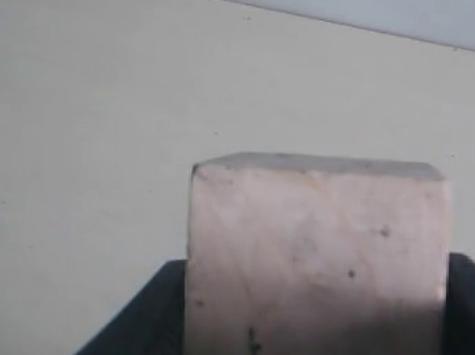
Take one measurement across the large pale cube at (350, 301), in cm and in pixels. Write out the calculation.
Actual size ~ 3.7 cm
Edges: (186, 291), (442, 308)
Apparent size = sqrt((442 - 186)**2 + (308 - 291)**2) = 257 px
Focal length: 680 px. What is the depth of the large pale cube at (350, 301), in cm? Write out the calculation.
Depth = focal length * actual size / apparent size = 680 * 3.7 / 257 = 9.8 cm
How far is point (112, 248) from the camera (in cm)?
53.8
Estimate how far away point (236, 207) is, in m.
0.10
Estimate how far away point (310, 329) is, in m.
0.10
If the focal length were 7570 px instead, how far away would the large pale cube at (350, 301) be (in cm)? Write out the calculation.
Depth = focal length * actual size / apparent size = 7570 * 3.7 / 257 = 109.0 cm
